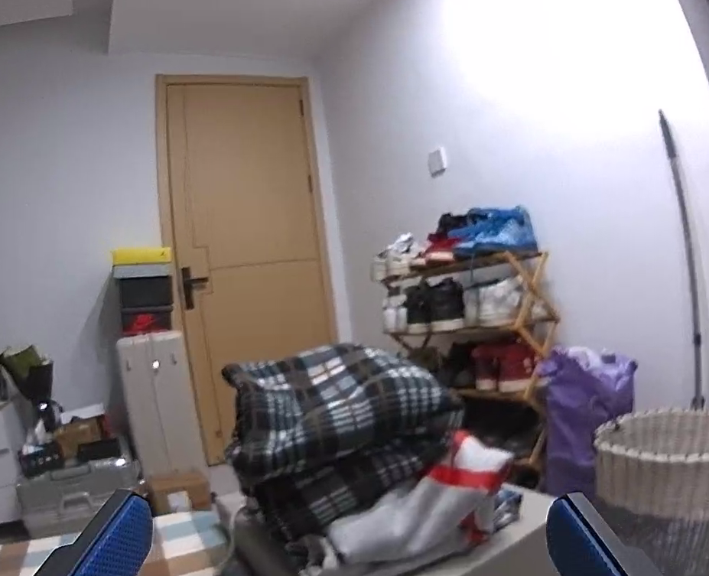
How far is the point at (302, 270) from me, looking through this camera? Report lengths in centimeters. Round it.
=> 263 centimeters.
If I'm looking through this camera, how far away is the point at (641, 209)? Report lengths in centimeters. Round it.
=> 117 centimeters.
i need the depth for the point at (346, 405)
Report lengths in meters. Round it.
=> 0.48 meters.
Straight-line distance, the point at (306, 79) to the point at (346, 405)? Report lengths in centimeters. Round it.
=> 277 centimeters.
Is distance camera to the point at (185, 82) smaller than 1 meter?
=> No.
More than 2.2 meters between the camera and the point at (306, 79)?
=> Yes.
